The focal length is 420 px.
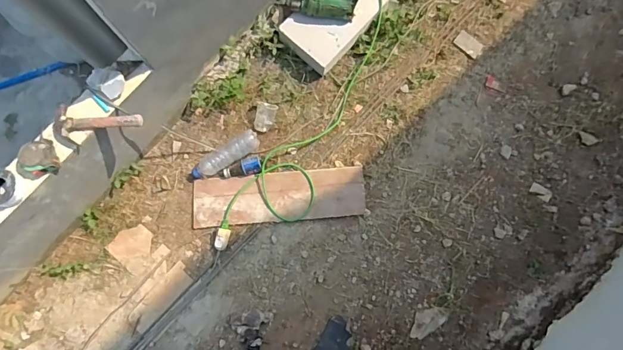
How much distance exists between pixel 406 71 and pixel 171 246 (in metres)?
0.947

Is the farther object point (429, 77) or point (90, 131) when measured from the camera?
point (429, 77)

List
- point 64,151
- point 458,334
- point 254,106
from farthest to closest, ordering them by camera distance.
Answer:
point 254,106 → point 458,334 → point 64,151

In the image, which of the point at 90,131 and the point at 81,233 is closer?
the point at 90,131

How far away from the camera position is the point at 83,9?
0.948 m

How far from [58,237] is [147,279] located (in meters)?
0.292

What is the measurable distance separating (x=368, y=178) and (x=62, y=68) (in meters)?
1.106

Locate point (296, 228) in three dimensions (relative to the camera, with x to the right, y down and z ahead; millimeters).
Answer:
(-45, 166, 1298)

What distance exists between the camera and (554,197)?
133.2cm

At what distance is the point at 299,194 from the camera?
1305 millimetres

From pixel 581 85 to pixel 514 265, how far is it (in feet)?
2.149

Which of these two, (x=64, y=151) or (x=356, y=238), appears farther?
(x=356, y=238)

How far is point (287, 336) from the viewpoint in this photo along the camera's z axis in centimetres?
125.3

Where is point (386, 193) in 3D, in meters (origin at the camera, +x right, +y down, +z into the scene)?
(0.241, 0.058, 1.336)

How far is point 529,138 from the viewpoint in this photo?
53.87 inches

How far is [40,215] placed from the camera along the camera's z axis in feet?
3.599

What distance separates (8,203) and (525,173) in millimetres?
1462

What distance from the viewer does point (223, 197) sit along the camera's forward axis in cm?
131.7

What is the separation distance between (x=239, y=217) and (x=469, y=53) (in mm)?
928

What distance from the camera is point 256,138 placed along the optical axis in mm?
1295

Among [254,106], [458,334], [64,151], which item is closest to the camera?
[64,151]

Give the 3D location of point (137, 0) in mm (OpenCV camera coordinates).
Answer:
(-357, -357, 854)

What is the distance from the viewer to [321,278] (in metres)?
1.277
